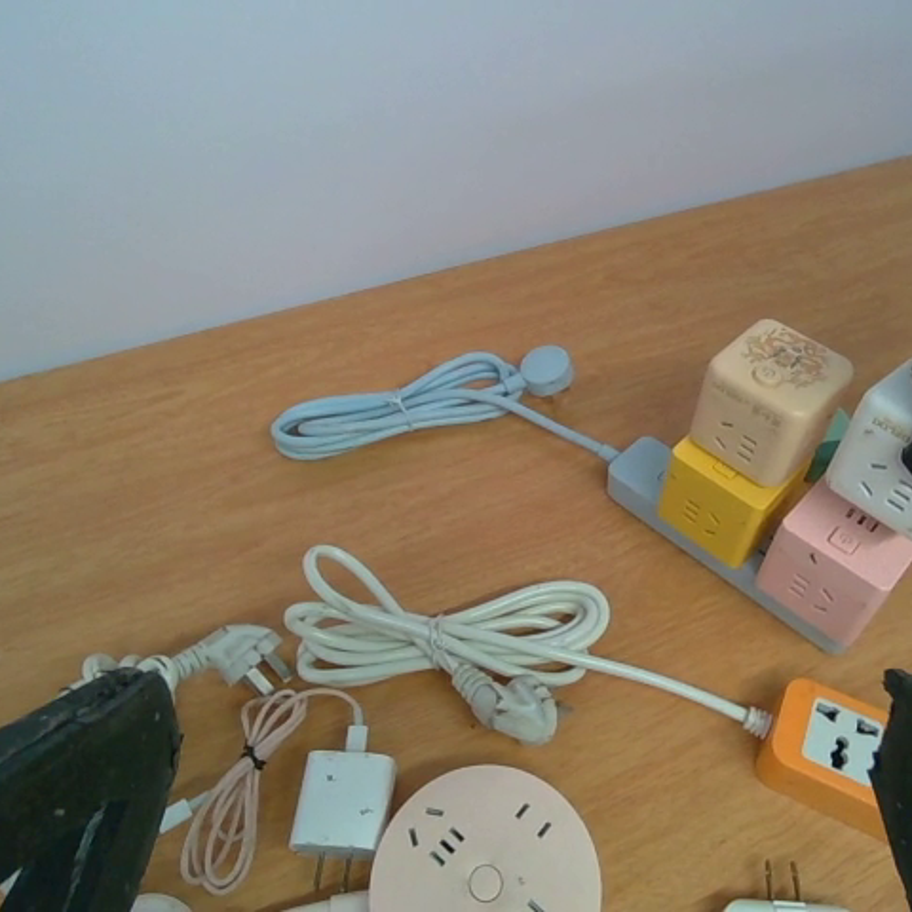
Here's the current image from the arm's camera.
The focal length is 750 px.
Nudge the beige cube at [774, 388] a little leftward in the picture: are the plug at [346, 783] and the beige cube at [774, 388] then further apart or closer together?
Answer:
closer together
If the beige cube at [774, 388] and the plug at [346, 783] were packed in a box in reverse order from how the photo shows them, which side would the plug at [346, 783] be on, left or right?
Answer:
right
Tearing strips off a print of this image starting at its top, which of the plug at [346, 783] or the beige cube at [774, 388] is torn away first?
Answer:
the beige cube
